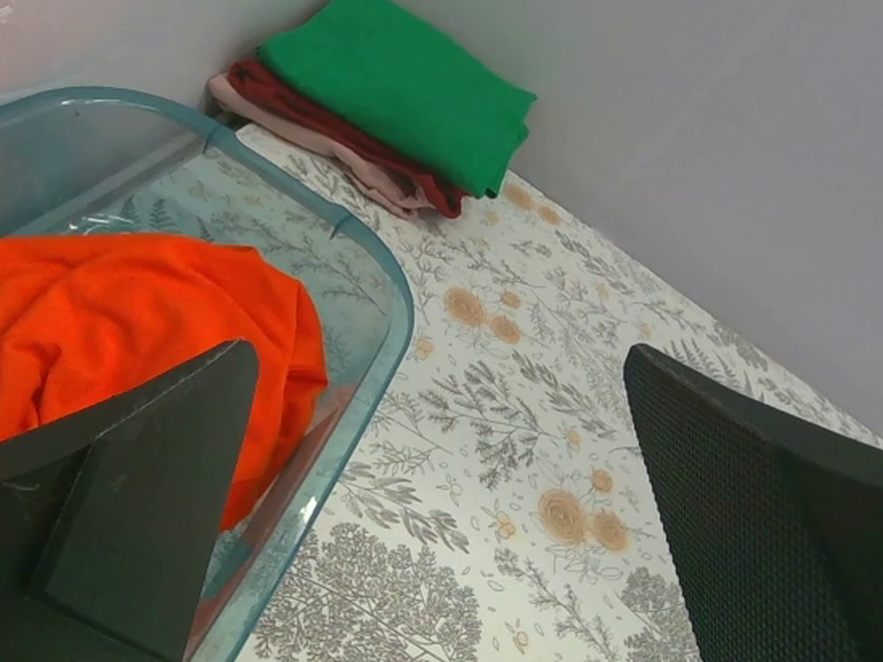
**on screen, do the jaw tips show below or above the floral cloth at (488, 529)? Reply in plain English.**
The jaw tips appear above the floral cloth at (488, 529) in the picture.

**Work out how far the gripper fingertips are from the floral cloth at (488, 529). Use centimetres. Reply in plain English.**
29.4 cm in a straight line.

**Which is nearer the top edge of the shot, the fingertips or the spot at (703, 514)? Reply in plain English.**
The fingertips are closer to the top edge than the spot at (703, 514).

